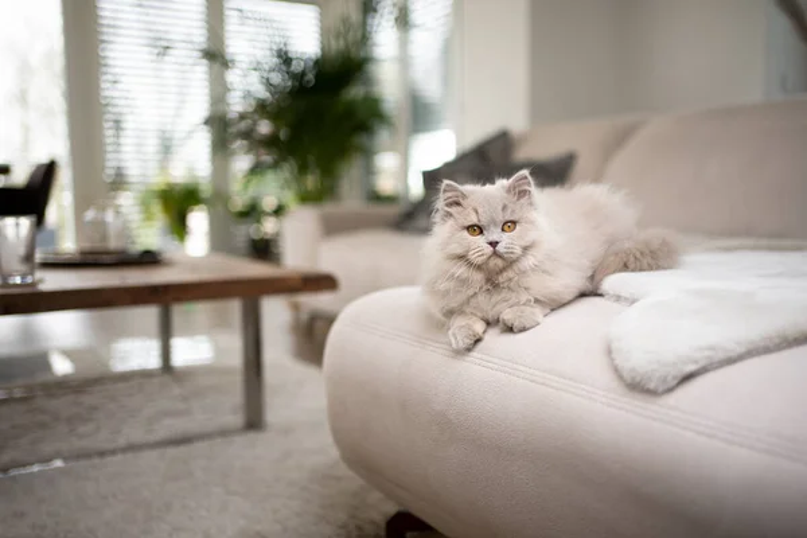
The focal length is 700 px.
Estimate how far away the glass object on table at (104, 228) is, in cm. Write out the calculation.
Endpoints: (105, 198), (105, 251)
True size ≈ 17.1 cm
Size in the image = 251 - 198 = 53 px
Distance from the camera = focal length * true size / size in the image = 700 * 17.1 / 53 = 225.8 cm
